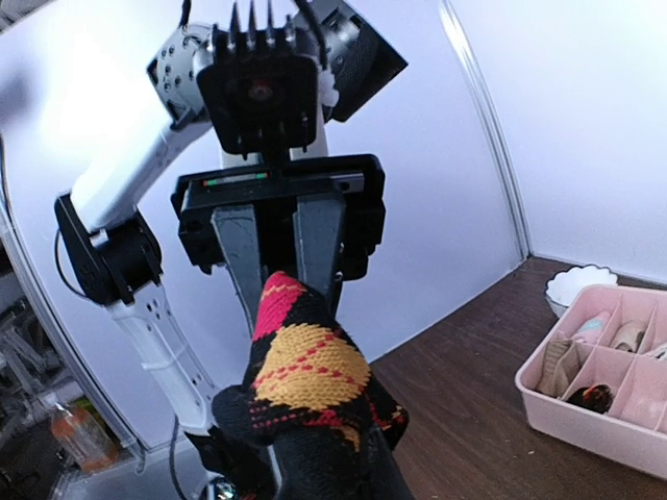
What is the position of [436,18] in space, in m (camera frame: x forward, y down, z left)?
(0.682, -0.533, -0.226)

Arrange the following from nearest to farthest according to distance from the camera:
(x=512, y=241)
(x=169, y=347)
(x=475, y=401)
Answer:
(x=169, y=347), (x=475, y=401), (x=512, y=241)

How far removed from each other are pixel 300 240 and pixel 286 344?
0.053 m

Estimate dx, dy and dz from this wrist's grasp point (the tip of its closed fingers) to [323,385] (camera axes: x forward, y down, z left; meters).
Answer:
(-0.015, -0.023, 0.005)

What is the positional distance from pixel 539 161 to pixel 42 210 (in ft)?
3.295

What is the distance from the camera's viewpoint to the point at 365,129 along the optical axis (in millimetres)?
664

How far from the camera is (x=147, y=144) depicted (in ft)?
0.792

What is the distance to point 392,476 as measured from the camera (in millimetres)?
63

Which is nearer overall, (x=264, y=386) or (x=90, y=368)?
(x=264, y=386)

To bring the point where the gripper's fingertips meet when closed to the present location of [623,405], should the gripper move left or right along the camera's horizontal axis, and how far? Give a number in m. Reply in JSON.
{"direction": "right", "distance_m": 0.338}

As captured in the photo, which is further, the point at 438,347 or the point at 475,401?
the point at 438,347

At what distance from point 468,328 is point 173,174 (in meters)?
0.607

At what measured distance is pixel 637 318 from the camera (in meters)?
0.378

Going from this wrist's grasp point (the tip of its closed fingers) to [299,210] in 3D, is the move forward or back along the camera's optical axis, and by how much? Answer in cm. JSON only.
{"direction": "forward", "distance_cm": 5.1}

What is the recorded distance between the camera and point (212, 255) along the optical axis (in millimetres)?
175

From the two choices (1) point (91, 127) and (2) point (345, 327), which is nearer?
(1) point (91, 127)

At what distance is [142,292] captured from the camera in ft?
1.135

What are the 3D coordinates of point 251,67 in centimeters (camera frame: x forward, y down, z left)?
(8.4, -4.8, 2.3)

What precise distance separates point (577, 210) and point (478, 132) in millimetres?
290

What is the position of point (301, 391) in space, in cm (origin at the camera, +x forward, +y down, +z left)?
(7.4, 3.2, 0.8)

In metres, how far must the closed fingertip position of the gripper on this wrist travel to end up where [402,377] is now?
0.528

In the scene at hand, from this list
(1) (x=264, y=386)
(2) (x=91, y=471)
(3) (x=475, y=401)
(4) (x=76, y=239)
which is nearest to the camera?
(1) (x=264, y=386)

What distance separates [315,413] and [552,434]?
416mm

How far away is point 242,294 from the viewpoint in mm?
128

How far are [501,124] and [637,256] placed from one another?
16.71 inches

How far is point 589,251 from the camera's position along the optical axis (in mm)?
637

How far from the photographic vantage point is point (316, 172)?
0.529ft
